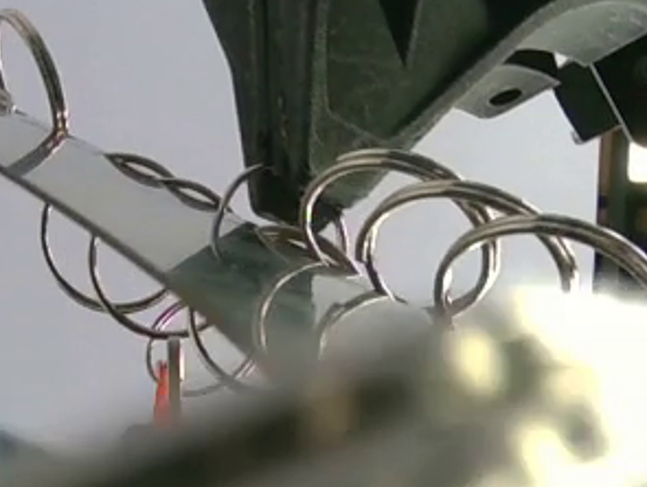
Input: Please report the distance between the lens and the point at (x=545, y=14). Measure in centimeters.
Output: That's 17.0 cm.
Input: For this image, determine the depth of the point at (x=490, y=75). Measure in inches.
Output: That's 8.0 in.
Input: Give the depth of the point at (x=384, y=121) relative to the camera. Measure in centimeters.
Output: I'd say 13.5 cm.
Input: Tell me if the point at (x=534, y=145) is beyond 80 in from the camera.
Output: nope
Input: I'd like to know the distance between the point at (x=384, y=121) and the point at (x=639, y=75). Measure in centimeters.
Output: Somewhere around 12.7 cm.
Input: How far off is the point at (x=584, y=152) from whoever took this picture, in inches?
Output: It's about 41.8 in away.
